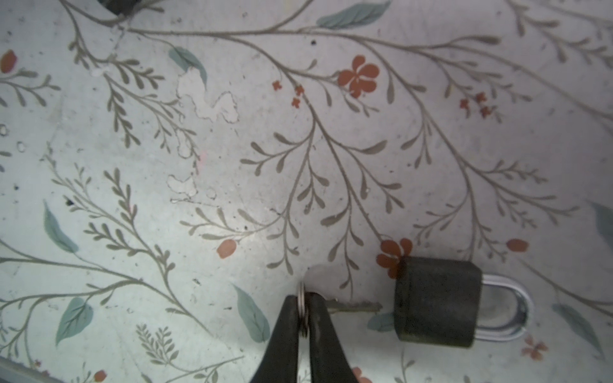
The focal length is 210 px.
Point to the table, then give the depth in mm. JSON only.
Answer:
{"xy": [232, 185], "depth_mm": 98}

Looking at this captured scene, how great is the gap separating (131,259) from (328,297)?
0.099m

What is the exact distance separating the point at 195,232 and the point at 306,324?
65 mm

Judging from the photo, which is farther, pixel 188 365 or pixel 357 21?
pixel 188 365

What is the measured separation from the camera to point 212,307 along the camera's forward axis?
106mm

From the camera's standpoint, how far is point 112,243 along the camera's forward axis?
0.107m

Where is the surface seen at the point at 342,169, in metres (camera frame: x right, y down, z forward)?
(0.016, -0.007, 0.092)

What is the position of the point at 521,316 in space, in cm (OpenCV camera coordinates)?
(8.7, 4.9, 8.5)

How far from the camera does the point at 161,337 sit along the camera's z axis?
0.364 feet

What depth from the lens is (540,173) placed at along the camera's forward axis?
8.5cm

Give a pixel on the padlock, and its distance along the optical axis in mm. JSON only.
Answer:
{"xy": [437, 300], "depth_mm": 83}

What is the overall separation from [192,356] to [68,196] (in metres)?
0.098

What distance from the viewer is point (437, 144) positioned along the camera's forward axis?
88 millimetres

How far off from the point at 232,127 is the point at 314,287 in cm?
7.8

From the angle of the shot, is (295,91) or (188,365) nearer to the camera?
(295,91)

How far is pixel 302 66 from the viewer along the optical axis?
0.293ft

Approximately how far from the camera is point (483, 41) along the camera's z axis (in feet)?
0.269

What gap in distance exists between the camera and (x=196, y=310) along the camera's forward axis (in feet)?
0.351
